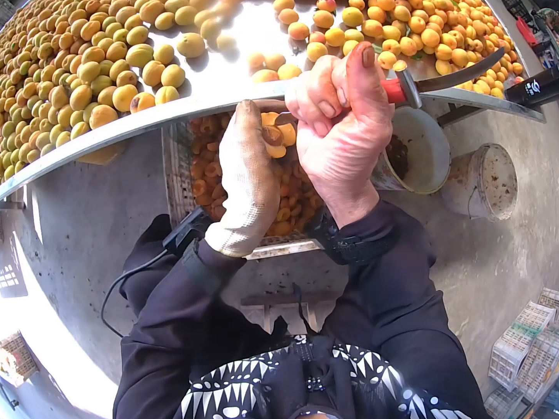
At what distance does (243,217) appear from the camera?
21.7cm

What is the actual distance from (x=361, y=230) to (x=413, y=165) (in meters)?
0.596

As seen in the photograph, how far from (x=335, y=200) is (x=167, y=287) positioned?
20.3 cm

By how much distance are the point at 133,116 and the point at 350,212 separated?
0.308 m

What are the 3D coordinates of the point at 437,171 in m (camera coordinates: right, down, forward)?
(0.438, -0.109, 0.548)

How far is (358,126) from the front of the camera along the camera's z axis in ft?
0.472

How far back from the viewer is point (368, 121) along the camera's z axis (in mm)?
137

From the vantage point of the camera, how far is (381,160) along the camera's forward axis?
53.1 centimetres

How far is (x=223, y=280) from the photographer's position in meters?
0.239

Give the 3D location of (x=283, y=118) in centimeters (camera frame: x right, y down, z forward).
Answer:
(0.4, -8.7, 21.6)

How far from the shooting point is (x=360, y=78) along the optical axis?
0.398ft

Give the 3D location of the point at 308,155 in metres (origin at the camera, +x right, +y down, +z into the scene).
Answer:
(0.024, -0.044, 0.191)

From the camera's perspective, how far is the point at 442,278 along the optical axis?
775mm

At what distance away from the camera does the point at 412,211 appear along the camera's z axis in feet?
2.571

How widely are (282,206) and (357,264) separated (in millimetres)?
353

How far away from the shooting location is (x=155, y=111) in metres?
0.272
